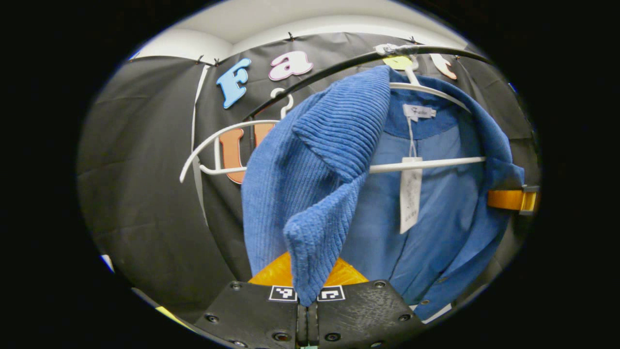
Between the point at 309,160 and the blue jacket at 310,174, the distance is 10 millimeters.
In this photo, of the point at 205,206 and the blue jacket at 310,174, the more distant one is the point at 205,206.
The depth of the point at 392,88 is 113 millimeters.
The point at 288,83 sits 558 millimeters from the camera.
